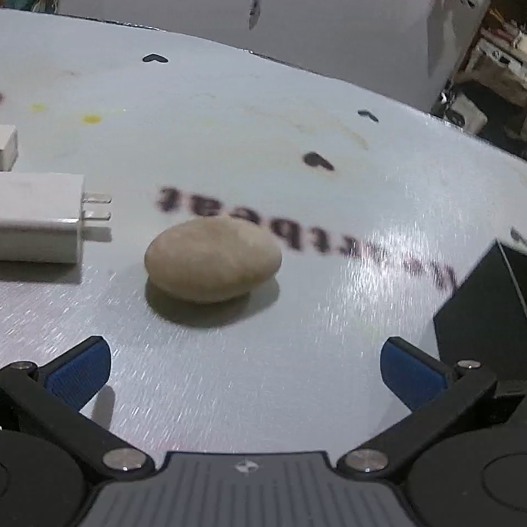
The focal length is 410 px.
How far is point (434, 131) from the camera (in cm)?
49.3
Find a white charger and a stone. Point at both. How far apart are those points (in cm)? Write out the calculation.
White charger: pixel (31, 217), depth ≈ 16.9 cm
Stone: pixel (214, 259), depth ≈ 18.3 cm
Offset across the image ≈ 8.6 cm
Depth offset = 18.3 - 16.9 = 1.4 cm
Total distance = sqrt(offset across the image^2 + depth offset^2) = sqrt(8.6^2 + 1.4^2) = 8.7 cm
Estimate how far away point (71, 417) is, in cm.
7.1
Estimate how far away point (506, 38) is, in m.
2.120
